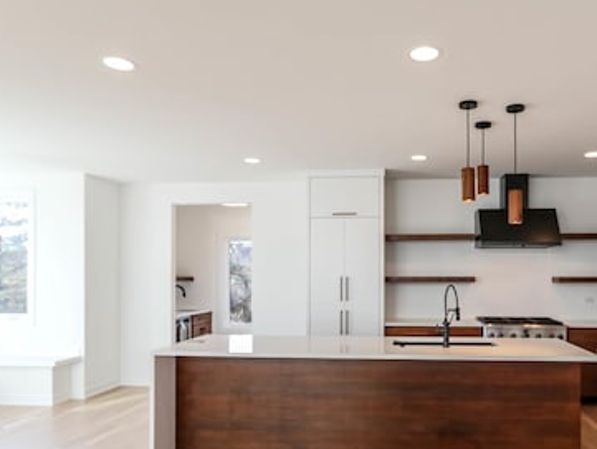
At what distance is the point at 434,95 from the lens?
3.10 m

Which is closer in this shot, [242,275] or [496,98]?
[496,98]

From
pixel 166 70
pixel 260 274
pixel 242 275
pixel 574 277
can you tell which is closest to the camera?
pixel 166 70

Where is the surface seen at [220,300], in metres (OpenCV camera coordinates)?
(-1.23, 1.29, 8.56)

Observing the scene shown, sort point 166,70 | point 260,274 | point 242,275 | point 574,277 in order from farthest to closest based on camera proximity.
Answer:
1. point 242,275
2. point 260,274
3. point 574,277
4. point 166,70

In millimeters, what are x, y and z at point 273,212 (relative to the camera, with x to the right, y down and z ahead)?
(-264, -122, 6311)

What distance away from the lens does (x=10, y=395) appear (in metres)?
5.79

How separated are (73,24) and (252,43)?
76cm

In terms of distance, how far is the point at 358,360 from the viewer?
11.4 ft

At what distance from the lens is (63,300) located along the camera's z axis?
6.07 metres

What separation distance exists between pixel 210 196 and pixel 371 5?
4593 mm

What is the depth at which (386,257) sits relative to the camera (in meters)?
5.94

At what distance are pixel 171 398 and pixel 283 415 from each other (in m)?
0.84

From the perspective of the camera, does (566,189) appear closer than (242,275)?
Yes

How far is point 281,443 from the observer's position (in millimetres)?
3570

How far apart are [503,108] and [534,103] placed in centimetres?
21

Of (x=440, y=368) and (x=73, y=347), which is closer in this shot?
(x=440, y=368)

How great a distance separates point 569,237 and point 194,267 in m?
5.92

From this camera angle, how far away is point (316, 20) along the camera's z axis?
2308 mm

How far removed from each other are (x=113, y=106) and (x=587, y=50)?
9.65 feet

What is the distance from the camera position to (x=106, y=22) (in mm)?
2463

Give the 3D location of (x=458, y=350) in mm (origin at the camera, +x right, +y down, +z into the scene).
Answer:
(1150, 902, 3381)

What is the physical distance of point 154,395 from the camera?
11.7ft
